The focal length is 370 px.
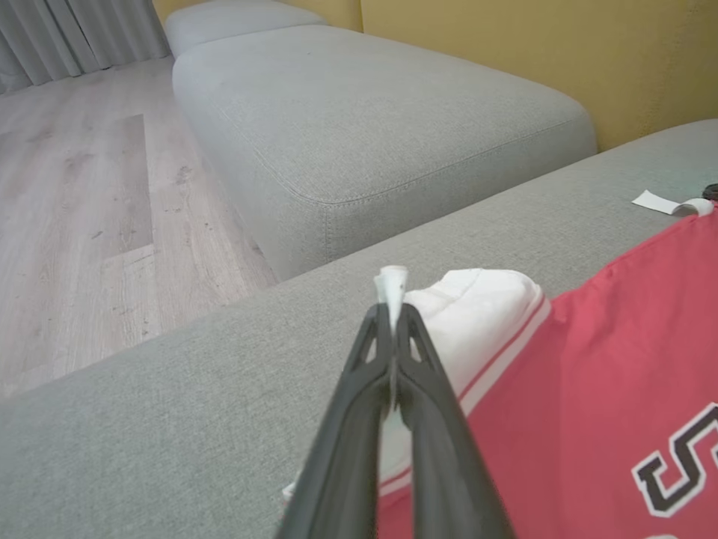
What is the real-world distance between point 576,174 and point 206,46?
1155 millimetres

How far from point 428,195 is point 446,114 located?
0.512 ft

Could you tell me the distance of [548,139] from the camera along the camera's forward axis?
0.548 metres

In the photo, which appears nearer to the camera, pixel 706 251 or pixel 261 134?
pixel 706 251

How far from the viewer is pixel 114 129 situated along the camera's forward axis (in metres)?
1.742

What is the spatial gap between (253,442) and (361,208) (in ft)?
1.025

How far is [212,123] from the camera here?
2.532 feet

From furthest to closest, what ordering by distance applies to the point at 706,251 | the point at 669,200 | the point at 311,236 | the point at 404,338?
the point at 311,236, the point at 669,200, the point at 706,251, the point at 404,338

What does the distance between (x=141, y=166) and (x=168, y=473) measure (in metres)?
1.470

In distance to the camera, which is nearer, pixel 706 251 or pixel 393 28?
pixel 706 251

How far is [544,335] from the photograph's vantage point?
0.196 metres

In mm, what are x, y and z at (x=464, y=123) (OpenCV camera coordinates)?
(155, -215, 530)

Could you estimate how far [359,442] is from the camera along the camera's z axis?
63mm

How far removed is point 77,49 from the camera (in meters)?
2.629

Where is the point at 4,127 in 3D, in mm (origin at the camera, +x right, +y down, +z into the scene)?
(-1826, -732, 1967)

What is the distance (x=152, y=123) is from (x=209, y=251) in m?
1.117

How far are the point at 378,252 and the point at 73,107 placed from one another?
2524mm

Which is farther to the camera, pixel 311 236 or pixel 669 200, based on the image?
pixel 311 236

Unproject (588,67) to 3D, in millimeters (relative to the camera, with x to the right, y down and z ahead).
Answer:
(406, -360, 617)

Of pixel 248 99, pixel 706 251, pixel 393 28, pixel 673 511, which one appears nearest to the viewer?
pixel 673 511

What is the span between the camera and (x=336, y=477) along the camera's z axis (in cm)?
5.7

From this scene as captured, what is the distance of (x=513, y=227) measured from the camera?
0.308 metres

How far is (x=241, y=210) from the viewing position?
0.735 m
